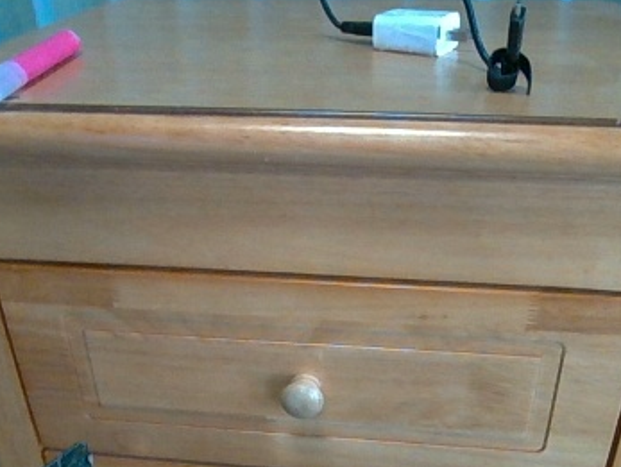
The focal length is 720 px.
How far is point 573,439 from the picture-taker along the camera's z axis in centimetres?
42.1

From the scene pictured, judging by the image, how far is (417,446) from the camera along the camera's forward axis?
43.8 centimetres

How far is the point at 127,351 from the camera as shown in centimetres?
43.5

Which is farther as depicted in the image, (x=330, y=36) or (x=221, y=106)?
(x=330, y=36)

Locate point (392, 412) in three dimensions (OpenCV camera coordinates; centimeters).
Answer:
(5.1, 11.0, 42.9)

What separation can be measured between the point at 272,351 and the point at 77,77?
0.20 meters

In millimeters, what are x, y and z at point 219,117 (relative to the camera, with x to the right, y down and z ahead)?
(-45, -56, 358)

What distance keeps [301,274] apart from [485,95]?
137 millimetres

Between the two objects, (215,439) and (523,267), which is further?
(215,439)

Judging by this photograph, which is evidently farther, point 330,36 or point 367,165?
point 330,36

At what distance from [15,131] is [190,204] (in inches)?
3.74

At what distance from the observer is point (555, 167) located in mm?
339

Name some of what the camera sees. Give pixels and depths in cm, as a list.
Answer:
- top drawer (459, 383): 41.3 cm

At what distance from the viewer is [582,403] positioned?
40.9 centimetres

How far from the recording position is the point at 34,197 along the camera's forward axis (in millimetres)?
396

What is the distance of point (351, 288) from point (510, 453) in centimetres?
15.2

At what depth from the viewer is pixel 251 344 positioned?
41.9 centimetres

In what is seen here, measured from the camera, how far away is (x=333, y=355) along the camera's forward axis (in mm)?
415
